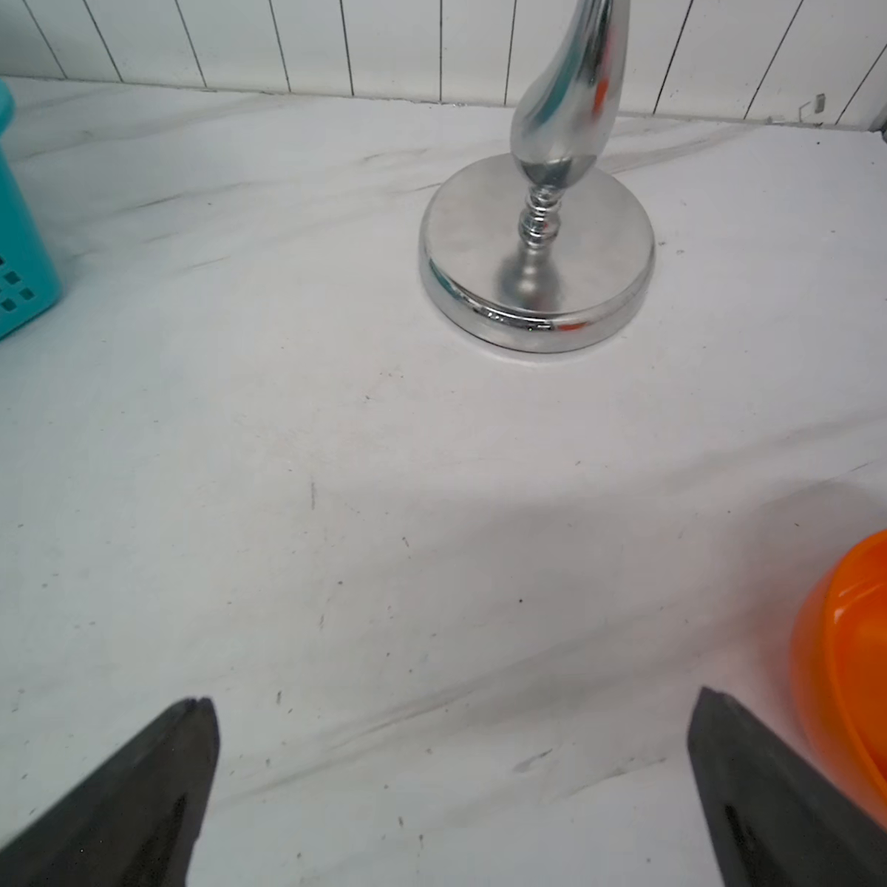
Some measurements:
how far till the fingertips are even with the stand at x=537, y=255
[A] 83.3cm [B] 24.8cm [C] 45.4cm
B
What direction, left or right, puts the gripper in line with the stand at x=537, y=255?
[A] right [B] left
A
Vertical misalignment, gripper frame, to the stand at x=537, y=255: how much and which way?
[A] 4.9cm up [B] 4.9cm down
A
